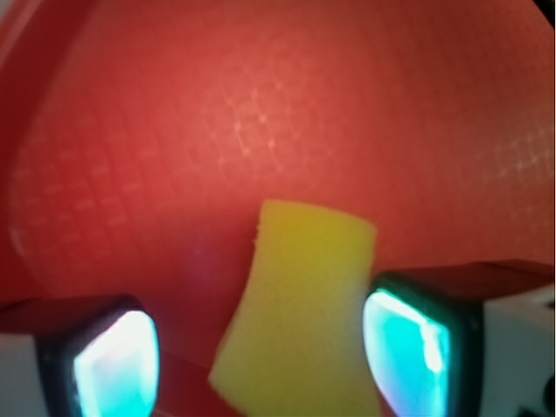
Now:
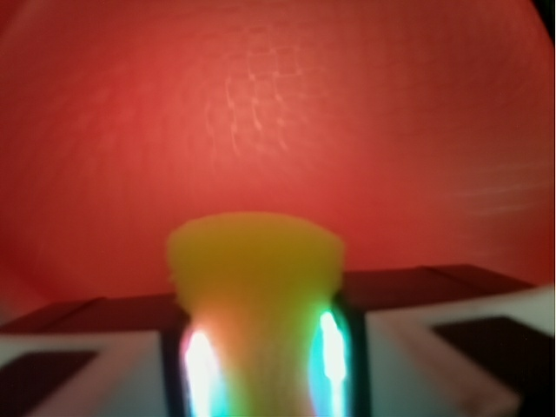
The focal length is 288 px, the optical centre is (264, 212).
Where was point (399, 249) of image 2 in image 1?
[533, 222]
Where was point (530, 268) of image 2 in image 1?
out of view
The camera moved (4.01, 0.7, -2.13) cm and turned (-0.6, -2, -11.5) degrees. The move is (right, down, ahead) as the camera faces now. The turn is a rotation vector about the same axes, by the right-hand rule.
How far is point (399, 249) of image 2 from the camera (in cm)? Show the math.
Same point in image 1: (533, 222)
Lens distortion: too large to triangulate
Depth ≈ 10.5 cm
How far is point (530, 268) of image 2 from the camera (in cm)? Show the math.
Same point in image 1: out of view, so can't triangulate
Depth ≈ 11.1 cm
